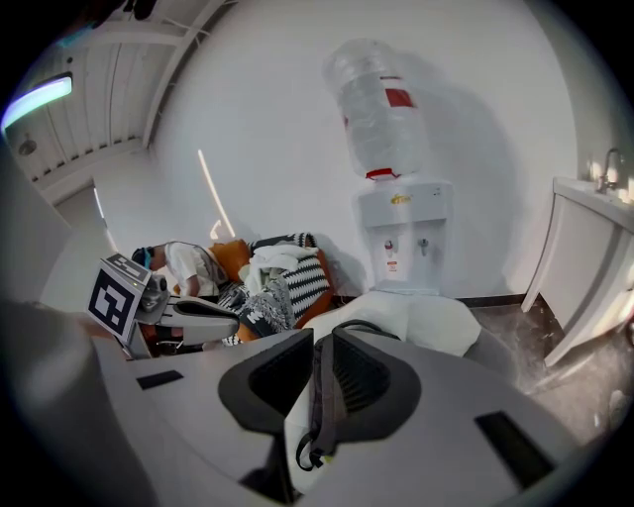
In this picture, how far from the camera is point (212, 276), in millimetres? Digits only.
1053
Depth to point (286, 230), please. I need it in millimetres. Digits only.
996
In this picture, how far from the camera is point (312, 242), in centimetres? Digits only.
93.3
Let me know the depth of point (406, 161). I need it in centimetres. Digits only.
34.6
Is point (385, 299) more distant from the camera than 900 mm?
No.
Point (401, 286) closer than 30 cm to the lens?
No.
